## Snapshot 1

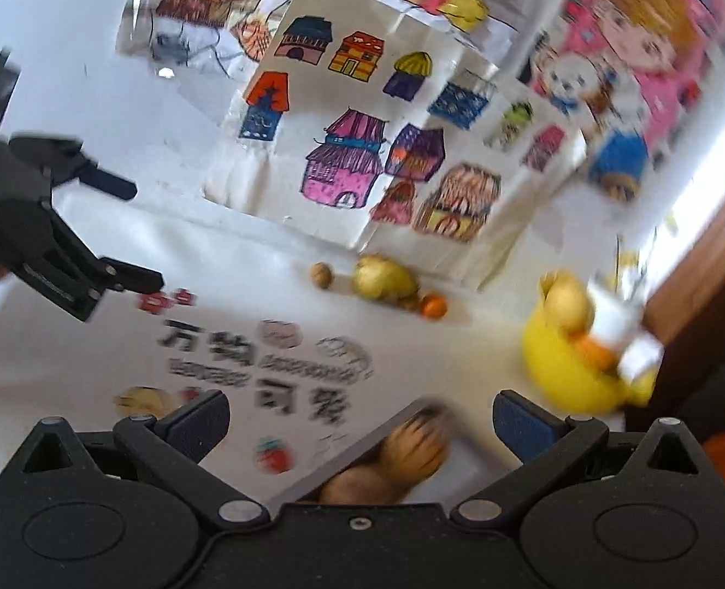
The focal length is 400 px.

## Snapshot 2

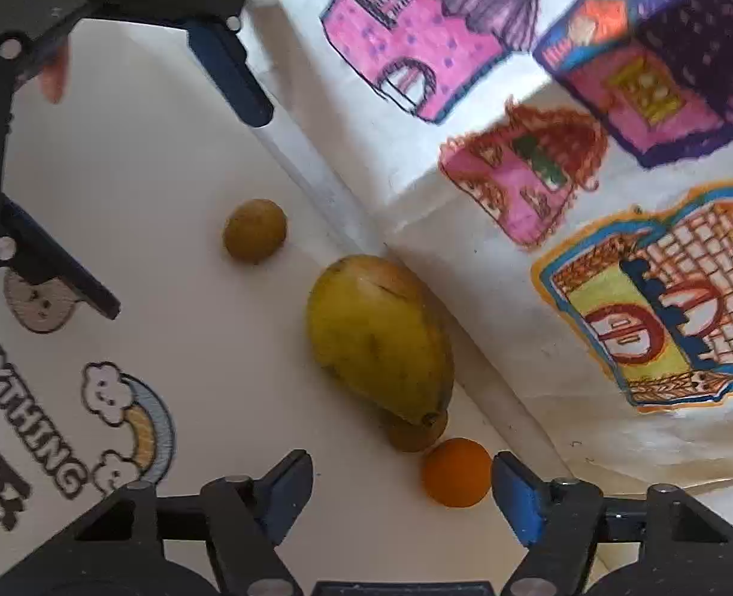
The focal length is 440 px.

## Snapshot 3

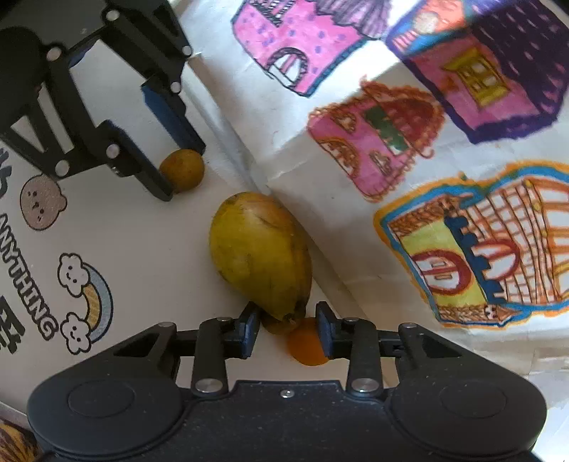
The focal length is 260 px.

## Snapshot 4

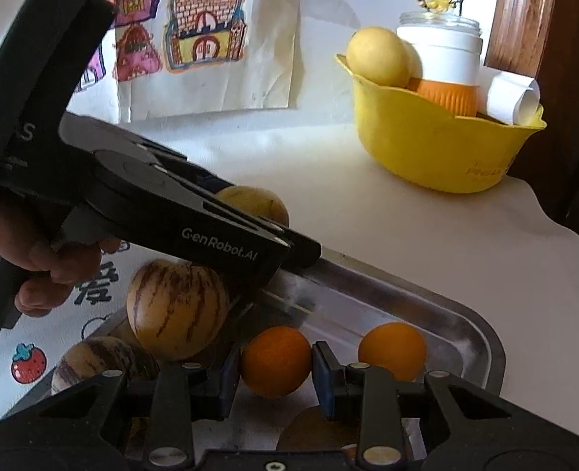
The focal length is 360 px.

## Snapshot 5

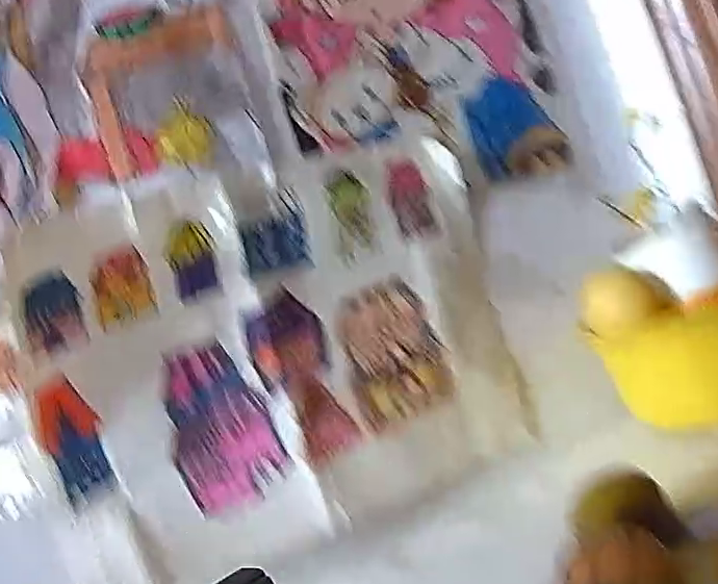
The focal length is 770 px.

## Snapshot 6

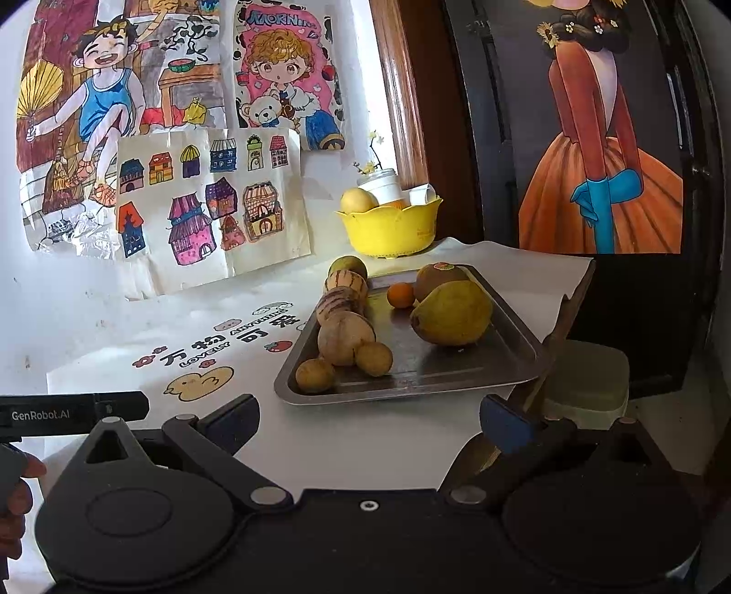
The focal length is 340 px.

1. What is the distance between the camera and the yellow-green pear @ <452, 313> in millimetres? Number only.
264
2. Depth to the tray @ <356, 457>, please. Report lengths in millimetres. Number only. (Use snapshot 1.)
302
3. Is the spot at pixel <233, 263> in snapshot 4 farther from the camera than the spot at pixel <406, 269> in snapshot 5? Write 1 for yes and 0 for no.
0
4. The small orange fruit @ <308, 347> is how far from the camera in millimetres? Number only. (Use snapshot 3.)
160
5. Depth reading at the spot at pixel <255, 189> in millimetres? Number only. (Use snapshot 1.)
412
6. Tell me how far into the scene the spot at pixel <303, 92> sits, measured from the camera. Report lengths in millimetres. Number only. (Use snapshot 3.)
107
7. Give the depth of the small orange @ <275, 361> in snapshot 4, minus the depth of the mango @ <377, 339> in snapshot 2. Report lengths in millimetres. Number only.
-31
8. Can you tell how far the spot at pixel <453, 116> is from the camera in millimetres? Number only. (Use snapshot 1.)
384
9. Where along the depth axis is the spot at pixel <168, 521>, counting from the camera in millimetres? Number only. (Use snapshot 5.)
494
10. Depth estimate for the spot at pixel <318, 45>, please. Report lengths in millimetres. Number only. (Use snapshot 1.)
325
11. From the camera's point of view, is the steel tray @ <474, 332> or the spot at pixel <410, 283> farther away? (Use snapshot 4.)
spot at pixel <410, 283>
